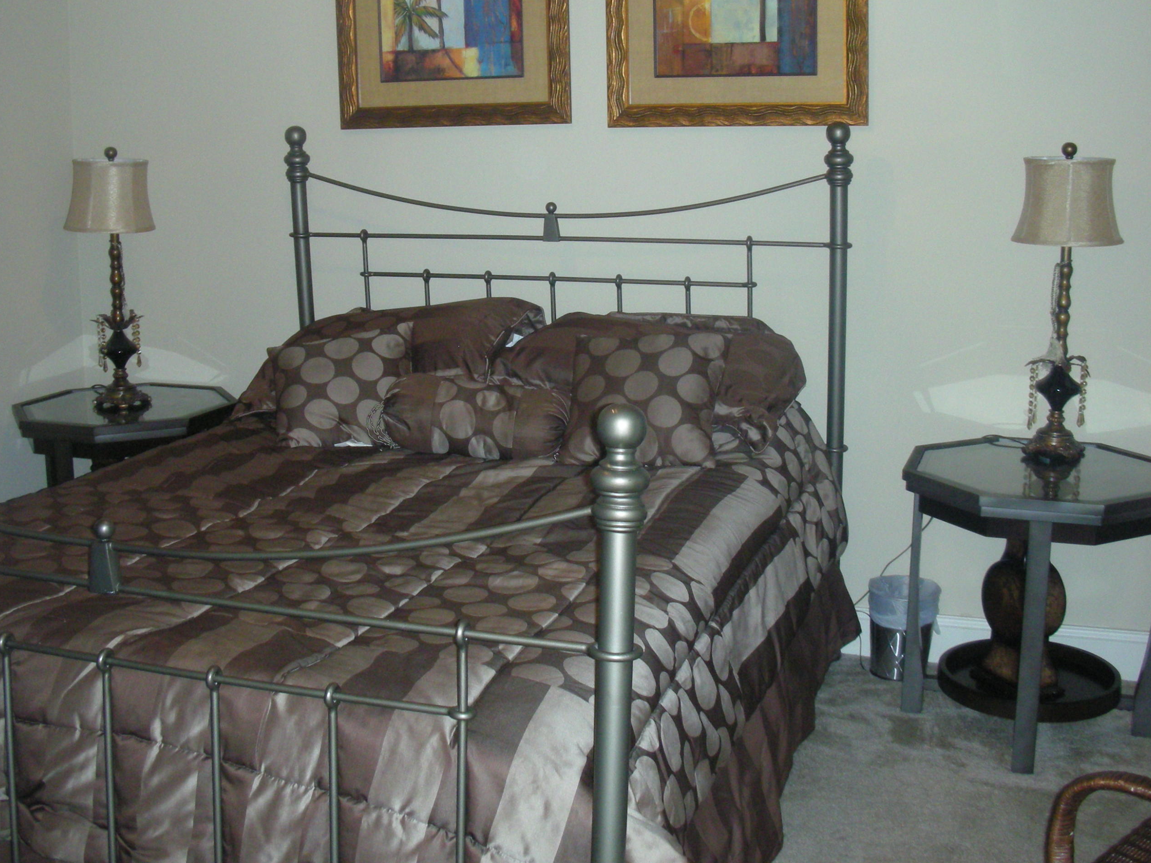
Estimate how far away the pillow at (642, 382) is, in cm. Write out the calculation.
Edges: (571, 399), (715, 399)
Actual span: about 33.7 cm
Span in the image = 715 - 571 = 144 px
Focal length: about 1380 px
Distance from the camera = focal length * actual span / span in the image = 1380 * 33.7 / 144 = 323.0 cm
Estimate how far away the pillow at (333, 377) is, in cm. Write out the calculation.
Edges: (274, 372), (410, 372)
Actual span: about 34.0 cm
Span in the image = 410 - 274 = 136 px
Distance from the camera = focal length * actual span / span in the image = 1380 * 34.0 / 136 = 345.0 cm
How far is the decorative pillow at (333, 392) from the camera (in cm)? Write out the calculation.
Edges: (275, 370), (410, 370)
Actual span: about 33.9 cm
Span in the image = 410 - 275 = 135 px
Distance from the camera = focal length * actual span / span in the image = 1380 * 33.9 / 135 = 346.5 cm
